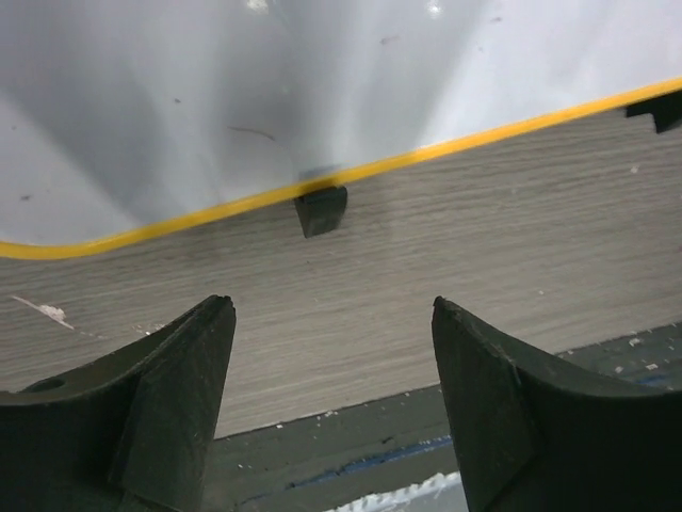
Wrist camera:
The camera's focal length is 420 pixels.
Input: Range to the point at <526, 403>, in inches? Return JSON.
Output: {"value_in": 3.1}
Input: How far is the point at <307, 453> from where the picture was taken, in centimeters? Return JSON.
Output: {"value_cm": 25.4}
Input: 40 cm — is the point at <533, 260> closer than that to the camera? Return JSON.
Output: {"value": true}
